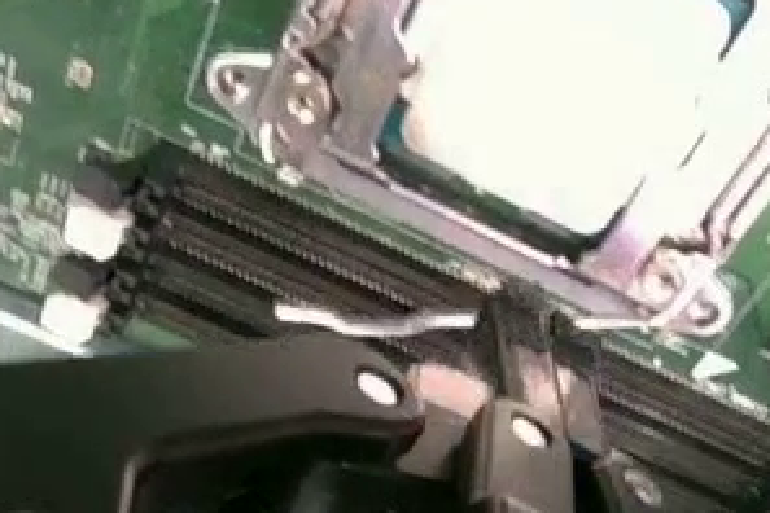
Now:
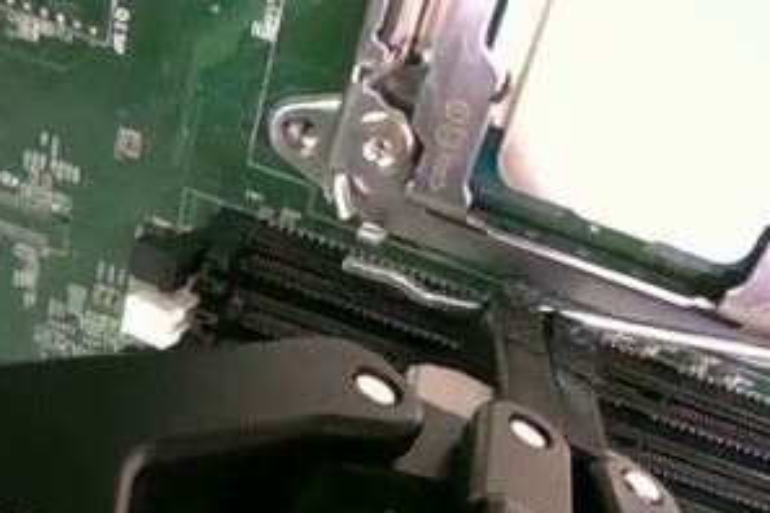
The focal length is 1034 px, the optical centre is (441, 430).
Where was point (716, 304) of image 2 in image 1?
[575, 265]
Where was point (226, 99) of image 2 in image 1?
[170, 45]
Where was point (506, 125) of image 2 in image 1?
[412, 98]
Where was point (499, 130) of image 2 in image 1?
[405, 102]
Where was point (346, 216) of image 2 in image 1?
[269, 159]
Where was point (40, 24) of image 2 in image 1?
out of view
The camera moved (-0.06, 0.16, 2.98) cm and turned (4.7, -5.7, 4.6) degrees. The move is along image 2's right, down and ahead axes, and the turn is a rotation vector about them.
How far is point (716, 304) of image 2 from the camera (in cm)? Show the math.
Match in image 1: (575, 265)
Lens distortion: small
Without the rotation = (575, 265) rotated by (-4.7, 5.7, -4.6) degrees = (669, 335)
Shift in x = 669 - 716 = -47 px
Pixels from centre = 669 - 441 = 228 px
Depth = (focal length * move right - pixels from centre * move ahead) / shift = (1034 * (-0.06) - 228 * 2.98) / (-47) = (-62.04 - 679.44) / (-47) = -741.48 / (-47) = 15.8 cm
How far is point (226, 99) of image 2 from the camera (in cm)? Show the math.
Match in image 1: (170, 45)
Lens distortion: small
Without the rotation = (170, 45) rotated by (-4.7, 5.7, -4.6) degrees = (258, 164)
Shift in y = 164 - 99 = 65 px
Pixels from centre = 164 - 430 = -266 px
Depth = (focal length * move down - pixels from centre * move ahead) / shift = (1034 * 0.16 - (-266) * 2.98) / 65 = (165.44 - (-792.68)) / 65 = 958.12 / 65 = 14.7 cm
